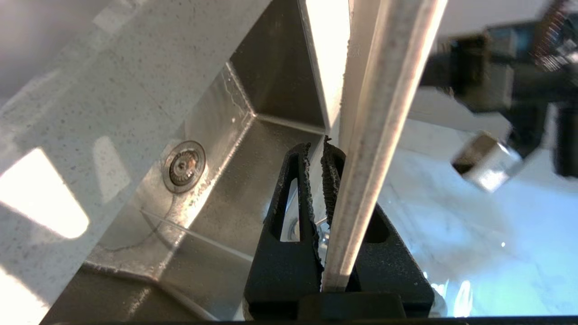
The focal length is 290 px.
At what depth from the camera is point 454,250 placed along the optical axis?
24.83 inches

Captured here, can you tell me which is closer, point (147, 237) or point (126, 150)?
point (126, 150)

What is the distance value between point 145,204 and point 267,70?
361 mm

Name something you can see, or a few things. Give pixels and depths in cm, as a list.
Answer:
- sink drain (184,166): 62.2 cm

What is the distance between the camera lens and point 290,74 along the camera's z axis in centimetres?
60.1

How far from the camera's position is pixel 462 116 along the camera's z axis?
724mm

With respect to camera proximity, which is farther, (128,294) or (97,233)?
(128,294)

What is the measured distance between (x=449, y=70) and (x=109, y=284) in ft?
1.975

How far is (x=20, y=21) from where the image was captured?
1.179ft

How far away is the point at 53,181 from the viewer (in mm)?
199

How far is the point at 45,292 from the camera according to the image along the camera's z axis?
215 millimetres

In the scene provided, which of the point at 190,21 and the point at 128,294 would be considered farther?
the point at 128,294

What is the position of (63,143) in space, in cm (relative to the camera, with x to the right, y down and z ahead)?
(-15.1, -1.3, 19.7)

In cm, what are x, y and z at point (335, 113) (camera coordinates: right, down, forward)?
(12.0, -12.3, 73.3)

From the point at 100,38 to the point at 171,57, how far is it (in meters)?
0.055

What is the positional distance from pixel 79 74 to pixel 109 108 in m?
0.030

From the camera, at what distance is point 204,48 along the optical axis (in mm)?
284

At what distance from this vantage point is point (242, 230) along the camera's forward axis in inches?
26.17
